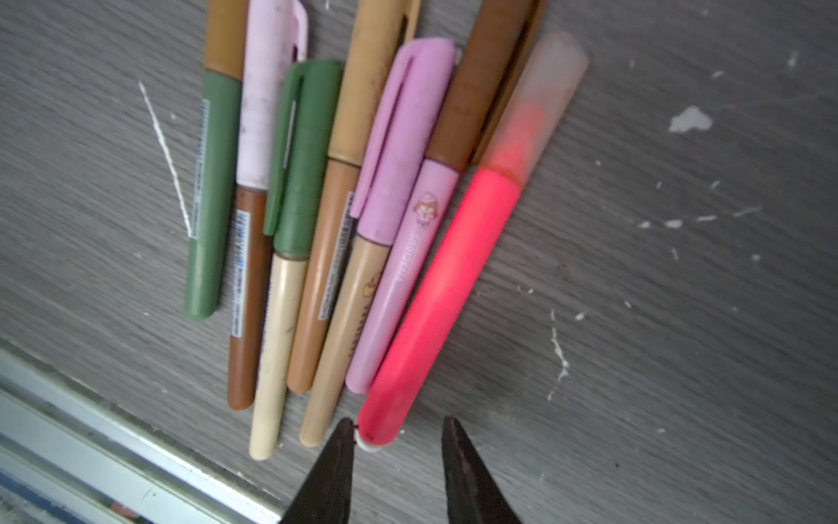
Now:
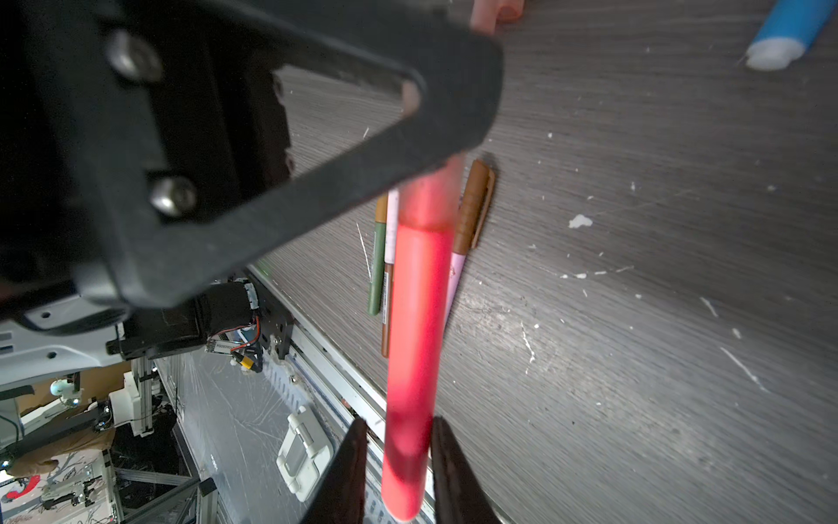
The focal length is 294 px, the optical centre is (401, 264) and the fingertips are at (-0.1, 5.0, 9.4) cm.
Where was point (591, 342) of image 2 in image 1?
[668, 336]
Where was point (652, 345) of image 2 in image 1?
[760, 334]
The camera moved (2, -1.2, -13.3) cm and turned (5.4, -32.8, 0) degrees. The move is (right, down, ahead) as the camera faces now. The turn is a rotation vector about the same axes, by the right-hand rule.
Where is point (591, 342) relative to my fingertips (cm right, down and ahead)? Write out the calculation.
Same point in image 1: (668, 336)
Lens distortion: small
Without the rotation = (668, 336) rotated by (-5.4, 32.8, 0) degrees = (1581, 545)
Disparity in x = 1581 - 591 = 990 px
Pixels from centre = 1581 - 401 = 1180 px
Depth = (focal length * move right - pixels from centre * move ahead) / disparity = (294 * 2 - 1180 * (-13.3)) / 990 = (588 - (-15694)) / 990 = 16282 / 990 = 16.4 cm
Right of the camera: about 10.6 cm
Down from the camera: about 4.1 cm
Offset = (right, down, depth) - fingertips = (10.6, 4.1, 16.4) - (-0.1, 5.0, 9.4) = (10.7, -0.9, 7.0) cm
Between the fingers? no
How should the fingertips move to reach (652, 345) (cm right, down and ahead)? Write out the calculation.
Same point in image 1: (760, 334)
Lens distortion: small
Without the rotation = (760, 334) rotated by (-5.4, 32.8, 0) degrees = (3368, 823)
Disparity in x = 3368 - 652 = 2716 px
Pixels from centre = 3368 - 401 = 2967 px
Depth = (focal length * move right - pixels from centre * move ahead) / disparity = (294 * 2 - 2967 * (-13.3)) / 2716 = (588 - (-39461.1)) / 2716 = 40049.1 / 2716 = 14.7 cm
Right of the camera: about 12.6 cm
Down from the camera: about 3.8 cm
Offset = (right, down, depth) - fingertips = (12.6, 3.8, 14.7) - (-0.1, 5.0, 9.4) = (12.7, -1.2, 5.3) cm
Between the fingers? no
